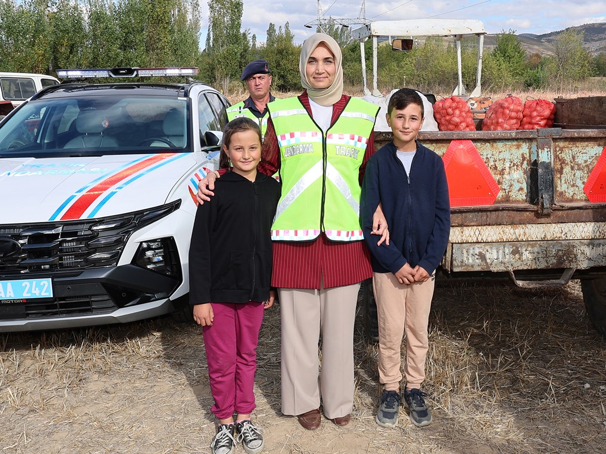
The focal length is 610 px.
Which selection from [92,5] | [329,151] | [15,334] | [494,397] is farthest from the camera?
[92,5]

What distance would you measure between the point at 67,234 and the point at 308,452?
180 cm

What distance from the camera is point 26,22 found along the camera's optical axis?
2372 centimetres

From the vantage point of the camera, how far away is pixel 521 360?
371 cm

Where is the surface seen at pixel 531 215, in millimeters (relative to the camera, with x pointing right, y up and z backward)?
(1206, 58, -3183)

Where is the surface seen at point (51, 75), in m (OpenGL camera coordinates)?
(-10.41, 6.30, -25.48)

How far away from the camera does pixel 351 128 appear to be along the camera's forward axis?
2785mm

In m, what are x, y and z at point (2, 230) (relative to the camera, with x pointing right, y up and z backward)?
(-1.68, -0.02, -3.43)

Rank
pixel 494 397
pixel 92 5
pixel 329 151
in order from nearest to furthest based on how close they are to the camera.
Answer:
pixel 329 151, pixel 494 397, pixel 92 5

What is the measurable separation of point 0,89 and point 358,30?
7.52 metres

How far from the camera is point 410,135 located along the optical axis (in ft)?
9.41

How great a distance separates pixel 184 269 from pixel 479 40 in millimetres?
7958

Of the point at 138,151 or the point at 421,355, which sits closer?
the point at 421,355

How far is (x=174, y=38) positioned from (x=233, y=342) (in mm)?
29493

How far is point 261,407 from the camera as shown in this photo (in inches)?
130

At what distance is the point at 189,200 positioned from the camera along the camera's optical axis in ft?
12.7

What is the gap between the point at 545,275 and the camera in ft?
11.0

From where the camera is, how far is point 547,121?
4.85 meters

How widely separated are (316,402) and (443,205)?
115 centimetres

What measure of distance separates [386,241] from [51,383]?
2.19m

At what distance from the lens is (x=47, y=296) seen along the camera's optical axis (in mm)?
3426

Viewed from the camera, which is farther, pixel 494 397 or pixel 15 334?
pixel 15 334

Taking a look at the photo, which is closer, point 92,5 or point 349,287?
point 349,287
